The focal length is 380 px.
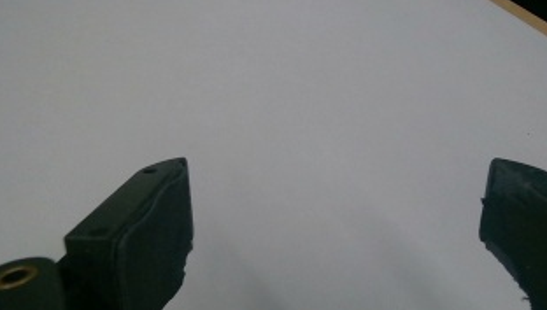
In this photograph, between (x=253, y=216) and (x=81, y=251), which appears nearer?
(x=81, y=251)

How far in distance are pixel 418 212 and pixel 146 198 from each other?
140 mm

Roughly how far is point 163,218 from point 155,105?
0.420 ft

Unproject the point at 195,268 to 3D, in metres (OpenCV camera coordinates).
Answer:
(-0.029, 0.043, 0.145)

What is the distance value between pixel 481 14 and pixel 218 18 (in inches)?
9.97

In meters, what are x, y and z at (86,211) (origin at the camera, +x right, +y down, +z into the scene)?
(-0.072, 0.022, 0.154)

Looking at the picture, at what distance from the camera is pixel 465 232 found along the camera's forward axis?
0.577 feet

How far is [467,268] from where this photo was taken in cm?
16.3

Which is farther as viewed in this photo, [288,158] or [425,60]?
[425,60]

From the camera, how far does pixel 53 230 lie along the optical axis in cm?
14.7

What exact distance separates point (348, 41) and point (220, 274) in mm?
193

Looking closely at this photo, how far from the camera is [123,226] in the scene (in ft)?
0.22

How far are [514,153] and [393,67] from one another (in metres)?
0.10

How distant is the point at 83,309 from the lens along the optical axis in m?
0.07

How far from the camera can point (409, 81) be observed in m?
0.25

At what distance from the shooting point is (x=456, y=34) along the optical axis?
311mm

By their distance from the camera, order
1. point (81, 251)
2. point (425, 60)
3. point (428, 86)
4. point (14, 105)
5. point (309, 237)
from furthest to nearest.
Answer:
point (425, 60) > point (428, 86) > point (14, 105) > point (309, 237) > point (81, 251)

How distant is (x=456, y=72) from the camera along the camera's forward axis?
27.0 cm

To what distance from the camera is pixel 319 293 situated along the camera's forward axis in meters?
0.15

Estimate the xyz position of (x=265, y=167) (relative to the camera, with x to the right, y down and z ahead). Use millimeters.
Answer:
(-3, 6, 183)

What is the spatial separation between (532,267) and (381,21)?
262 mm

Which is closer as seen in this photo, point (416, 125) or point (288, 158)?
point (288, 158)

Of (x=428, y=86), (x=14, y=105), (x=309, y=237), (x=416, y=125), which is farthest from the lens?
(x=428, y=86)
